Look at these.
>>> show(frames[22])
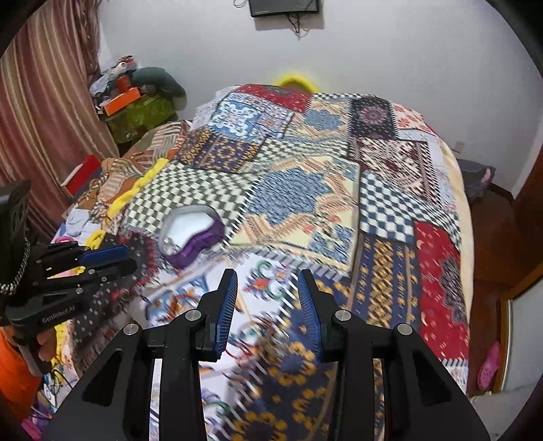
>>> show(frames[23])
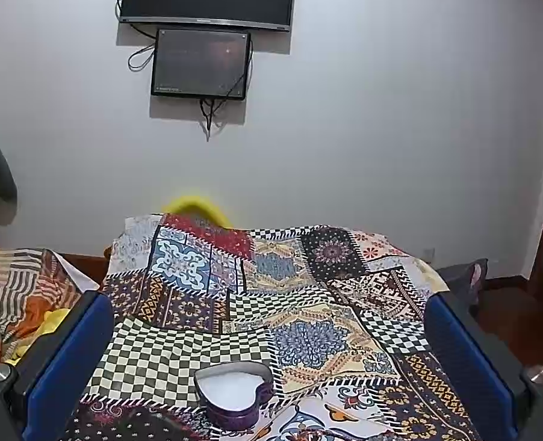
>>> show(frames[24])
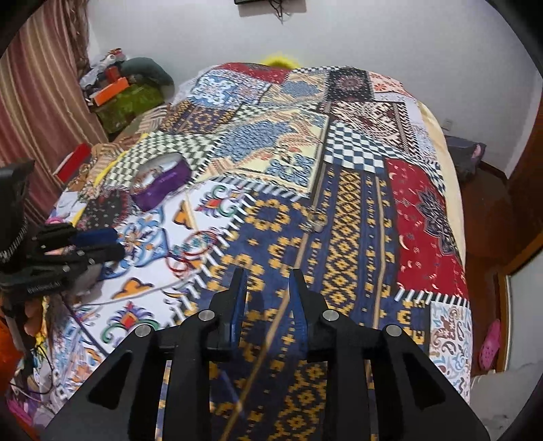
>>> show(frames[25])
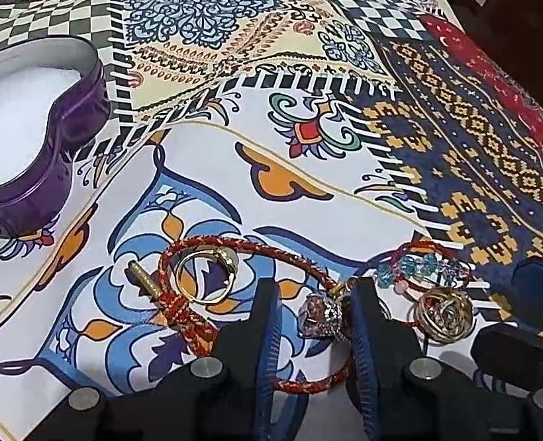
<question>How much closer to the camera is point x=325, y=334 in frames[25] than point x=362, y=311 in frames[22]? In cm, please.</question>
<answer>6.4 cm.</answer>
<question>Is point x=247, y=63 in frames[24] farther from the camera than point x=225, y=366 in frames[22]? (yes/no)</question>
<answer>Yes.</answer>
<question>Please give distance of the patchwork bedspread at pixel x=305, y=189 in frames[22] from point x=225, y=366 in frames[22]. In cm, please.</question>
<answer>Approx. 26.4 cm.</answer>
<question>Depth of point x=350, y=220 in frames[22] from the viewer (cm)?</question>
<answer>Approx. 26.6 cm.</answer>
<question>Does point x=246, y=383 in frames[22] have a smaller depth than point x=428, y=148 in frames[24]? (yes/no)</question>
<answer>Yes.</answer>
